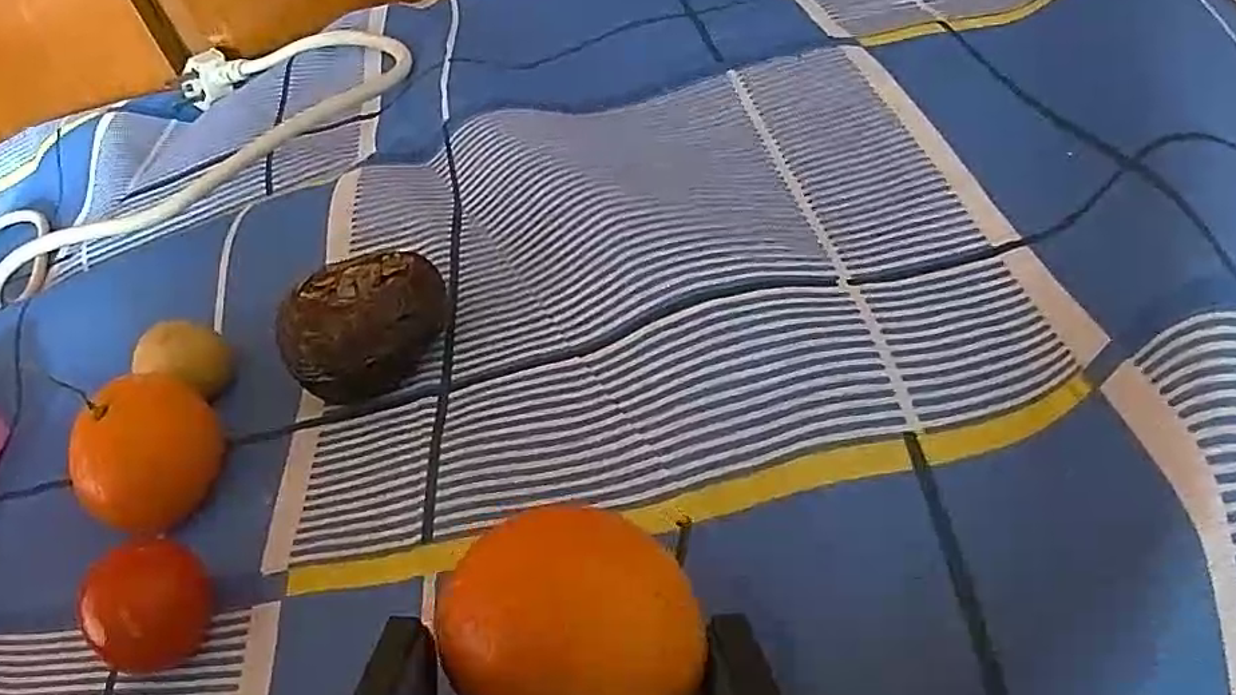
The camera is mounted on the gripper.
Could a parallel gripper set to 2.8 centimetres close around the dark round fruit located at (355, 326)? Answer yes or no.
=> No
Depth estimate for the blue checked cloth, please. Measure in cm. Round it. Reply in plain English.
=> The blue checked cloth appears at a camera distance of 13 centimetres.
